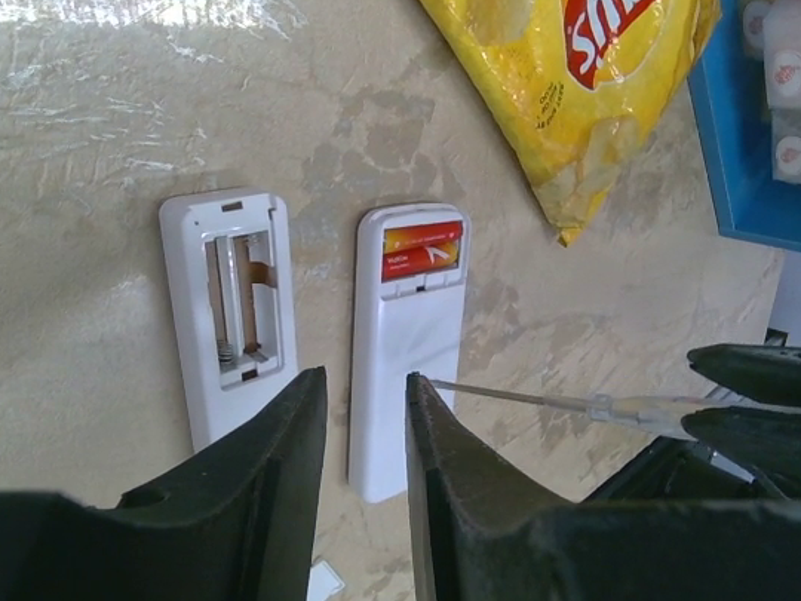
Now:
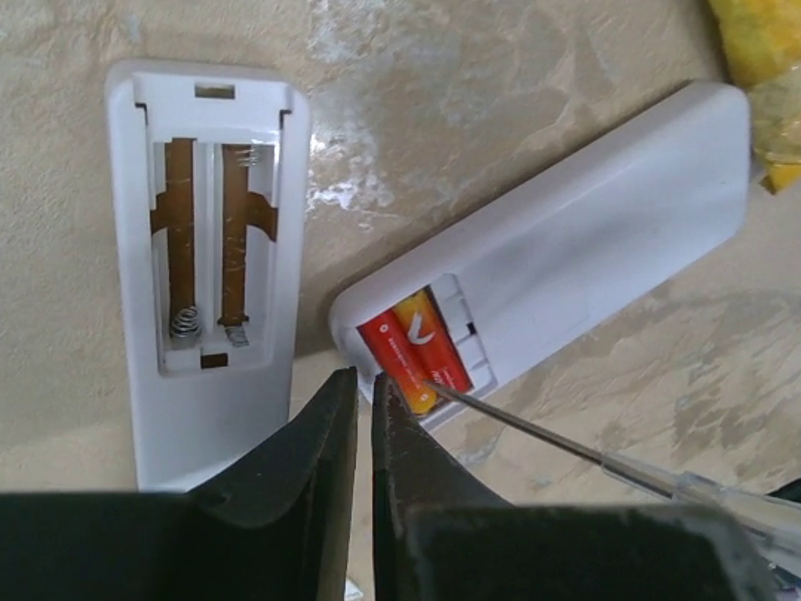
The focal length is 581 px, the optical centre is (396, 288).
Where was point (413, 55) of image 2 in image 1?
[357, 184]
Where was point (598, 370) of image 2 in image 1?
[483, 379]
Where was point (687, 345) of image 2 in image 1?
[536, 356]
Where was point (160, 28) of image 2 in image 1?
[227, 182]
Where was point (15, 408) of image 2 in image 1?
[122, 438]
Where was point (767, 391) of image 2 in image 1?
[594, 387]
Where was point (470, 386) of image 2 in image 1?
hidden
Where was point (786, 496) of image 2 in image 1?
[627, 474]
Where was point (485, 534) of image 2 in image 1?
on the gripper
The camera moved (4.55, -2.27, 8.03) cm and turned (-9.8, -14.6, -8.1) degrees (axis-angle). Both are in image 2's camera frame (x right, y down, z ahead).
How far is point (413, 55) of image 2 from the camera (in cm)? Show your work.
Match in image 1: (357, 184)
Lens distortion: small
Corrected for the turn = (357, 184) rotated by (9.8, 14.6, 8.1) degrees = (532, 80)
Shift in x = 532 - 413 = 119 px
Pixels from centre = 532 - 396 = 136 px
Depth = (focal length × move right - pixels from centre × move ahead) / shift = (581 × 4.55 - 136 × 8.03) / 119 = (2643.55 - 1092.08) / 119 = 1551.47 / 119 = 13.0 cm
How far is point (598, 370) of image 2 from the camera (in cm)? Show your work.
Match in image 1: (483, 379)
Lens distortion: small
Corrected for the turn = (483, 379) rotated by (9.8, 14.6, 8.1) degrees = (634, 304)
Shift in y = 304 - 370 = -66 px
Pixels from centre = 304 - 288 = 16 px
Depth = (focal length × move down - pixels from centre × move ahead) / shift = (581 × (-2.27) - 16 × 8.03) / (-66) = (-1318.87 - 128.48) / (-66) = -1447.35 / (-66) = 21.9 cm
